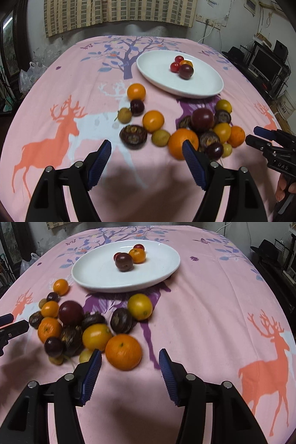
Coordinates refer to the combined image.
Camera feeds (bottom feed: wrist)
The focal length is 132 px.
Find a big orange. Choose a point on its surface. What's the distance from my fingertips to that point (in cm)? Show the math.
Where the fingertips would meet: at (131, 354), depth ≈ 12.9 cm
Big orange: at (124, 351), depth ≈ 14.0 cm
Ahead = object depth - fingertip depth = 14.0 - 12.9 = 1.1 cm
Right of the fingertips ≈ -0.8 cm
Down from the fingertips ≈ 0.0 cm
Total distance = √(ahead² + right² + down²) = √(1.1² + (-0.8)² + 0.0²) = 1.4 cm
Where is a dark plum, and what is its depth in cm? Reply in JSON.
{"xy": [124, 261], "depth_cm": 26.6}
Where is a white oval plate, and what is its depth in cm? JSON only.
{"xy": [95, 273], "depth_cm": 30.0}
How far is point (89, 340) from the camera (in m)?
0.160
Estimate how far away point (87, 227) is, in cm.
96.7
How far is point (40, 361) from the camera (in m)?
0.171
